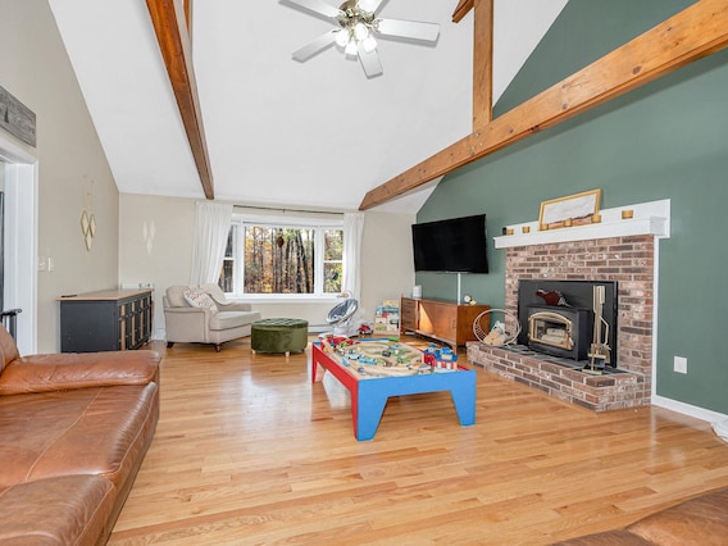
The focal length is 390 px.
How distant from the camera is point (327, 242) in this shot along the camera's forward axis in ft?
22.0

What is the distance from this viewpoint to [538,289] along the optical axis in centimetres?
411

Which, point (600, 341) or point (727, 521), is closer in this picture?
point (727, 521)

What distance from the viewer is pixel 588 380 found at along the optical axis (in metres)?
3.01

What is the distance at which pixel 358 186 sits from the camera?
19.9 ft

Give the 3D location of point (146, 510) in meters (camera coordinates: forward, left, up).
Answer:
(1.63, 0.93, -1.02)

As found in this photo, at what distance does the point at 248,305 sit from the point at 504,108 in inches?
170

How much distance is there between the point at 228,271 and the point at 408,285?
3087 millimetres

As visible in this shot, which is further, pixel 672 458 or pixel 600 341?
pixel 600 341

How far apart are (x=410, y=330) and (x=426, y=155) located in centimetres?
270

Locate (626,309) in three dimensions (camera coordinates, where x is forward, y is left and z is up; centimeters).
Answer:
(332, -220, -31)

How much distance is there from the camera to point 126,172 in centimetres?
512

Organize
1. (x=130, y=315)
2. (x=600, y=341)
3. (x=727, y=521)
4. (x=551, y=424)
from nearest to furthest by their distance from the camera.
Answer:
(x=727, y=521) < (x=551, y=424) < (x=600, y=341) < (x=130, y=315)

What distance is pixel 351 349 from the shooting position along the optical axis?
3317mm

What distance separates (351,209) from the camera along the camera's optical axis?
655 cm

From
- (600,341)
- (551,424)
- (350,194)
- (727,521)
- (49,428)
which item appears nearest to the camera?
(727,521)

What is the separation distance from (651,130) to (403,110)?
105 inches

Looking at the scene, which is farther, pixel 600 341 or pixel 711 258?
pixel 600 341

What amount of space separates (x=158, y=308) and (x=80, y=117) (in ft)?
8.93

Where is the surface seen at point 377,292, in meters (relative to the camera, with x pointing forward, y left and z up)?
(6.75, -0.23, -0.34)

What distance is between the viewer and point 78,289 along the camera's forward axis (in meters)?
3.97

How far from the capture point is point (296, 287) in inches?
257

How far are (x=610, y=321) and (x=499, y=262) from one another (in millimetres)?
1677
